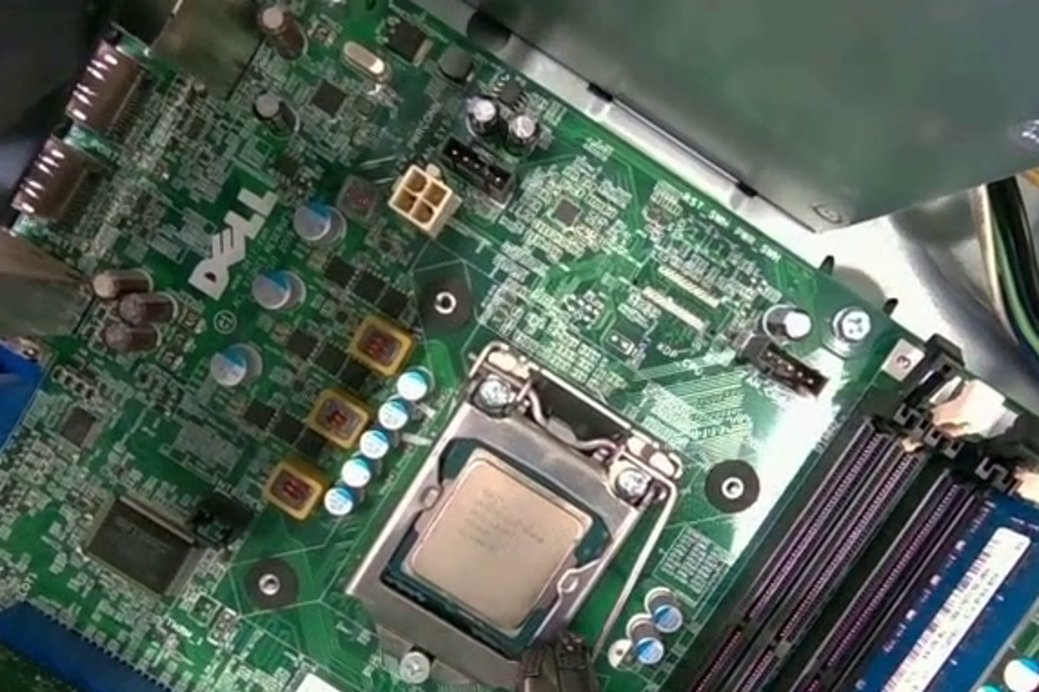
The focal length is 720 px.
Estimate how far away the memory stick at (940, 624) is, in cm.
15.2
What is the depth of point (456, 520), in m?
0.156
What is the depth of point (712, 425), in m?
0.159
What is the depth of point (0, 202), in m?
0.106
